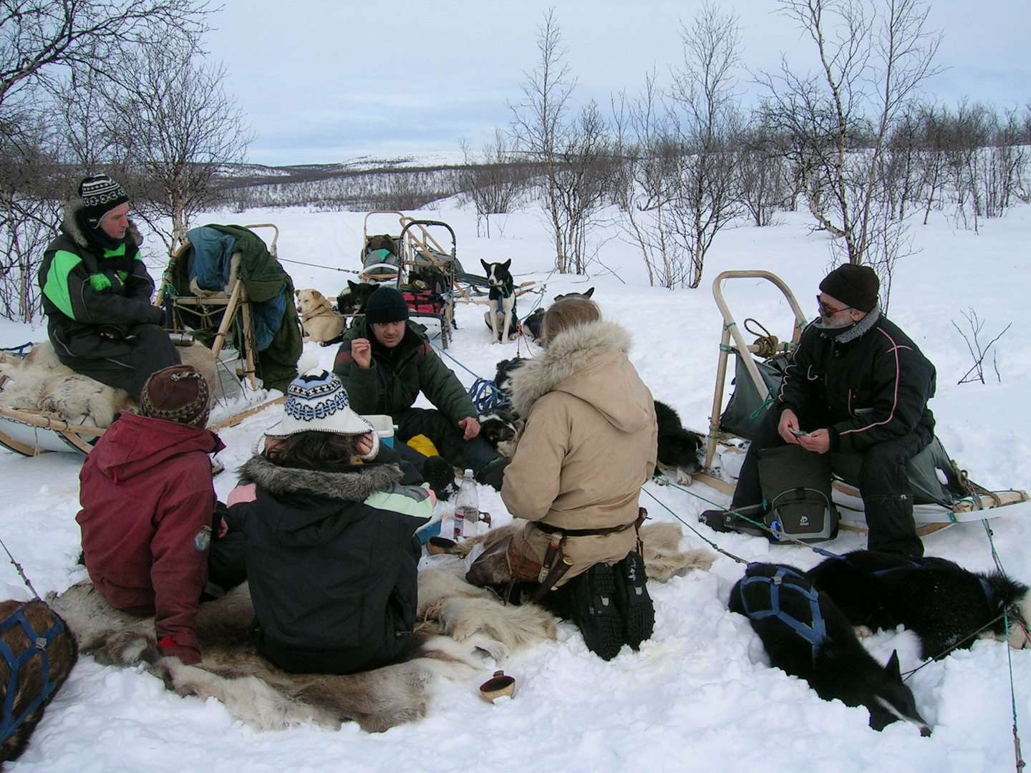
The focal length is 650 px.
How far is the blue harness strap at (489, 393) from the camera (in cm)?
511.3
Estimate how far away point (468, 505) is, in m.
3.258
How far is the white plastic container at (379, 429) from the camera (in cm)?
304.3
